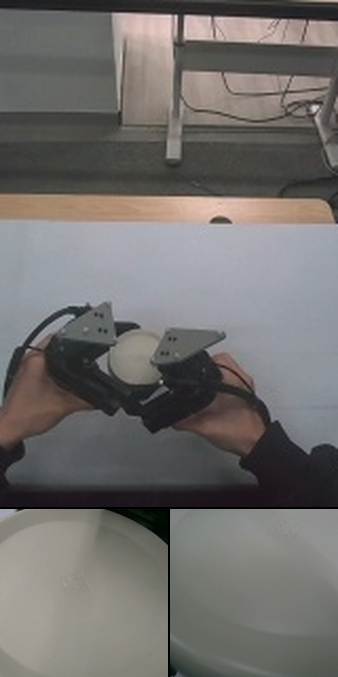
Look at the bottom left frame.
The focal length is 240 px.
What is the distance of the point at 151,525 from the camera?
10.4 centimetres

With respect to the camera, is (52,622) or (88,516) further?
(88,516)

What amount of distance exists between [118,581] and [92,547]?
0.057 ft

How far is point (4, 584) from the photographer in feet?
0.27

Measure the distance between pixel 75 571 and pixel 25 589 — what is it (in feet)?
0.06

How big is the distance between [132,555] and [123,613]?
0.99 inches

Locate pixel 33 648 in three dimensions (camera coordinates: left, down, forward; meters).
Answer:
(0.015, 0.017, 0.071)

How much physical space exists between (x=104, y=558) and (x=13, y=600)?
1.48 inches

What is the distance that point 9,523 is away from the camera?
0.09 m

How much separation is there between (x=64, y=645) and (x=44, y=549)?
0.04 meters

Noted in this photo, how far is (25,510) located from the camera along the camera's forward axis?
98 millimetres

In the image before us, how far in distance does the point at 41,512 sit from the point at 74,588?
0.04 meters

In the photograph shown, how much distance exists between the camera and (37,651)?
71 millimetres

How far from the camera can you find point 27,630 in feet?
0.24

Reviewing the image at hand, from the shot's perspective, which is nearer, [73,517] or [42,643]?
[42,643]

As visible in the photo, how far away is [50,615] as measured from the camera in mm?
78

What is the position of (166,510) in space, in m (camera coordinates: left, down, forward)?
(-0.037, -0.038, 0.115)

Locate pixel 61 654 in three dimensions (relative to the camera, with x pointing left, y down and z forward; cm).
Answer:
(0.7, 1.8, 7.2)

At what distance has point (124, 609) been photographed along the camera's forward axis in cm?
8.3

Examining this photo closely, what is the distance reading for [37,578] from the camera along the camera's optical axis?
84 millimetres
